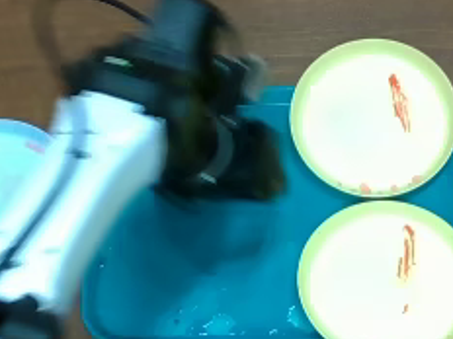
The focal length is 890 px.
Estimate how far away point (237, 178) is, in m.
0.758
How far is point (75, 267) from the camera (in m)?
0.535
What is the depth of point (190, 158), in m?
0.720
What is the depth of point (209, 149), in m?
0.732
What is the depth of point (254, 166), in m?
0.752
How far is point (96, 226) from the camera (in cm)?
55.3
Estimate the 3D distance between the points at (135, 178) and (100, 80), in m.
0.070
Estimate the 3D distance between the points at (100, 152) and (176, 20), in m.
0.166
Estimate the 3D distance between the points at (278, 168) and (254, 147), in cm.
7.4
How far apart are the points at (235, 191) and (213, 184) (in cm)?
2.0
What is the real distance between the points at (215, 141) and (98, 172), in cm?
20.7
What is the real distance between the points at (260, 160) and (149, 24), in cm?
16.2
